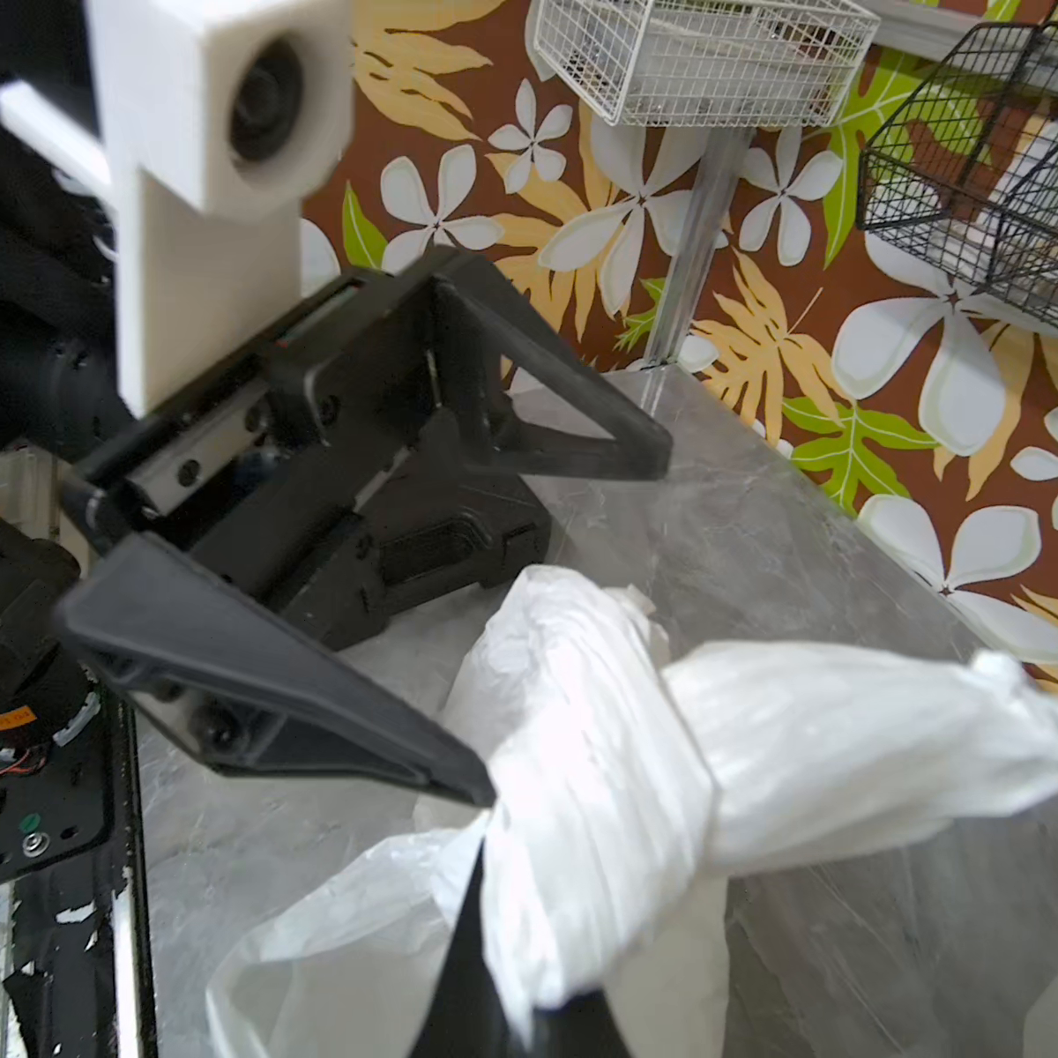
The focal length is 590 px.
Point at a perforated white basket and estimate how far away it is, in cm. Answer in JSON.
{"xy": [658, 60], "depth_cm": 46.6}
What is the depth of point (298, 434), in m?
0.147
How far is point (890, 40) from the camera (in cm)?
53.2
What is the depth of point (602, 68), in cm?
48.1
